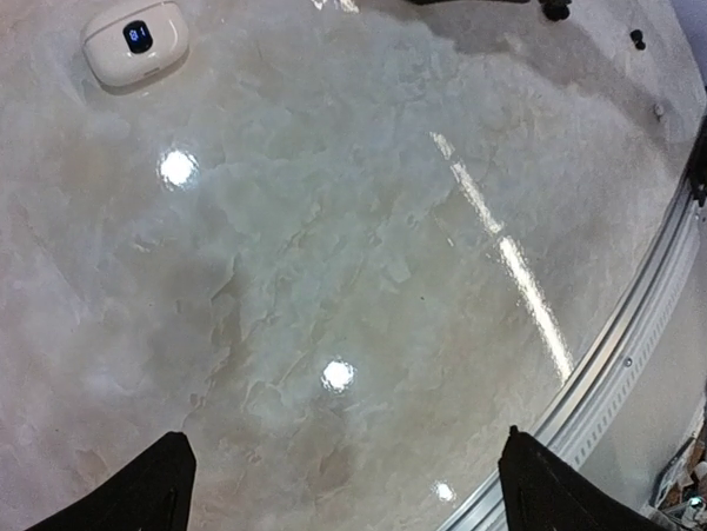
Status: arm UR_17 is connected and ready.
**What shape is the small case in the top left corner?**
It is a rounded oblong with smooth, curved edges.

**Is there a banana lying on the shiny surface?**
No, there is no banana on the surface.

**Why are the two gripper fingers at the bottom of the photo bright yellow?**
The gripper fingers are not yellow; they are black.

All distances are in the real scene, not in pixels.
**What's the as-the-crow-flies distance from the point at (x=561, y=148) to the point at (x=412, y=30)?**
roughly 163 mm

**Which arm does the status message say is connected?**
UR_17

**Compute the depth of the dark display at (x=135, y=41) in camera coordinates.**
Estimated at 152 mm.

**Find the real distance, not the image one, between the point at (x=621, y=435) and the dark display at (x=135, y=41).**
Around 594 mm.

